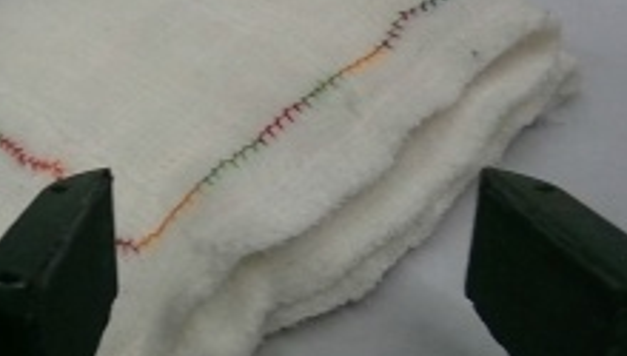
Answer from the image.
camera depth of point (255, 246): 0.118 metres
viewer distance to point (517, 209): 0.083 metres
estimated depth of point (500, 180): 0.090 metres
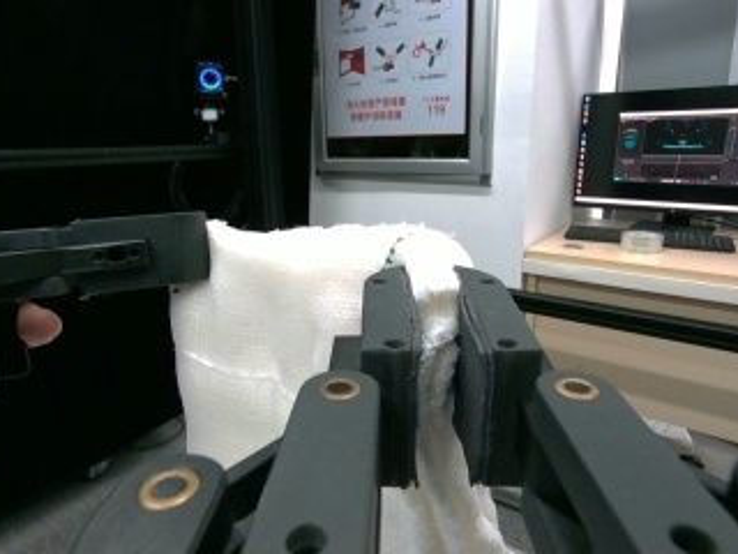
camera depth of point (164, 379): 1.716 metres
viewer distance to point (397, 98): 1.459 metres
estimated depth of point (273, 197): 1.515 metres
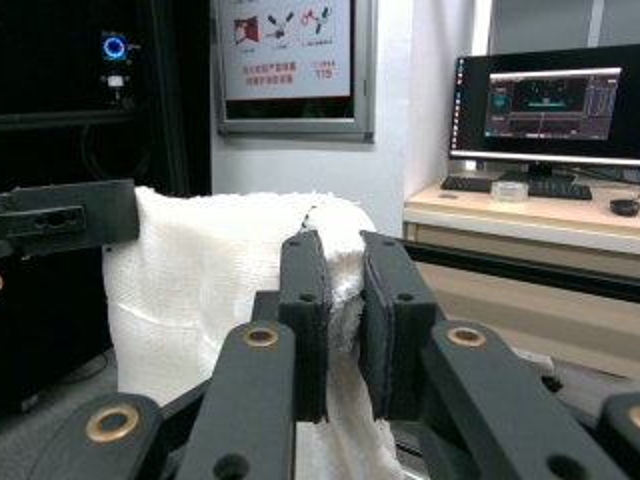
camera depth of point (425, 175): 1.453 metres
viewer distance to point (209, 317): 0.163 metres
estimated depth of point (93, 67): 1.290 metres
